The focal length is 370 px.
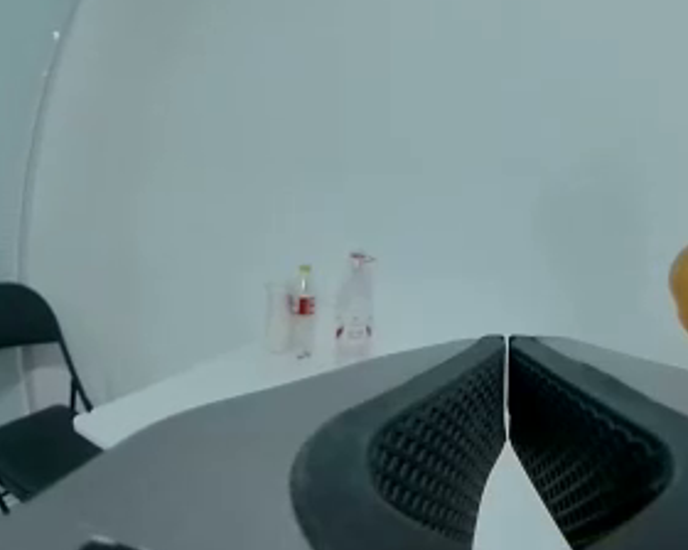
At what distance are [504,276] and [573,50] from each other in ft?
2.24

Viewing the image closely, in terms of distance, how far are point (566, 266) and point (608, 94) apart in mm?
506

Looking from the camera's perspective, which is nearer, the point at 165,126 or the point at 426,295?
the point at 426,295

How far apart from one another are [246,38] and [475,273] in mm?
1070

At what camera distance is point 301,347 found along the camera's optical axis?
114.1 centimetres

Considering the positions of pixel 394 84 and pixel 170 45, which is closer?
pixel 394 84

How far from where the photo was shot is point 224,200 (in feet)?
3.98

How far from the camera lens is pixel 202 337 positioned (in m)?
1.30

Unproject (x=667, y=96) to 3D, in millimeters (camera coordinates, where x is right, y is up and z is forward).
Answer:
(866, 458, 667)

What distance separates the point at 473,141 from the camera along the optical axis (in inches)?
35.55

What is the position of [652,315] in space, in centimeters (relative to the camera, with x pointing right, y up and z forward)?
(77.9, -16.6, 77.9)

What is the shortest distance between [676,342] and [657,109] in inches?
26.74

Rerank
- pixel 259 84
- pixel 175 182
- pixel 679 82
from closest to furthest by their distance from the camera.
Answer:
pixel 679 82
pixel 259 84
pixel 175 182

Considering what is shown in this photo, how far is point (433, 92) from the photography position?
36.58 inches

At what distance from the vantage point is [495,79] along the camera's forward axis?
0.86m

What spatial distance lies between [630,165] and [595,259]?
0.916 feet

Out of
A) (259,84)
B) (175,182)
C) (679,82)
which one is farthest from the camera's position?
(175,182)

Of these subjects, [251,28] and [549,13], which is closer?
[549,13]

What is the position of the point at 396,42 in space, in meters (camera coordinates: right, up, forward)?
(0.112, 0.671, 0.957)

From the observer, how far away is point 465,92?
35.18 inches

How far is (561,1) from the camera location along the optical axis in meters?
0.74

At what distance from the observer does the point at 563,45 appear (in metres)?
0.77

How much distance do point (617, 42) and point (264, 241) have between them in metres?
1.21
